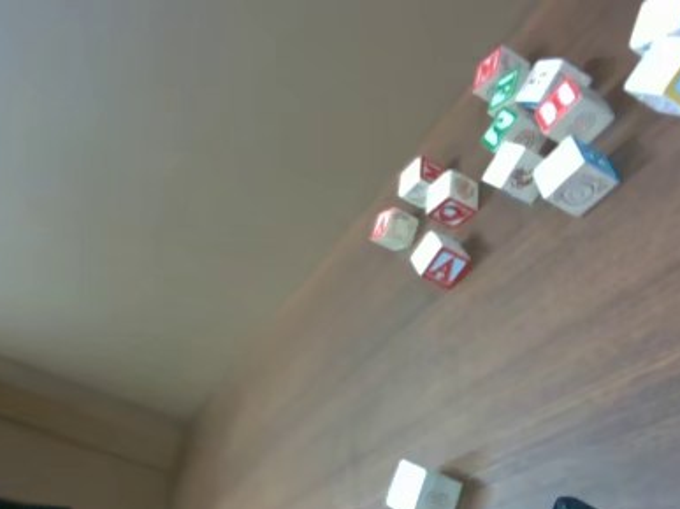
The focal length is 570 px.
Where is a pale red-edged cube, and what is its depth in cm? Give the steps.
Position in the image: (441, 262)
Opposite edges: (419, 246), (464, 276)
Size in the image = sqrt((464 - 419)**2 + (276 - 246)**2) = 54 px
Real size ~ 4.2 cm
Distance from the camera = focal length * real size / size in the image = 570 * 4.2 / 54 = 44.3 cm
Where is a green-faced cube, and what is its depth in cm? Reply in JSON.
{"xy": [512, 129], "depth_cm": 40.0}
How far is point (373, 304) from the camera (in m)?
0.564
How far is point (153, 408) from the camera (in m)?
1.126
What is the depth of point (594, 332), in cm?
30.2
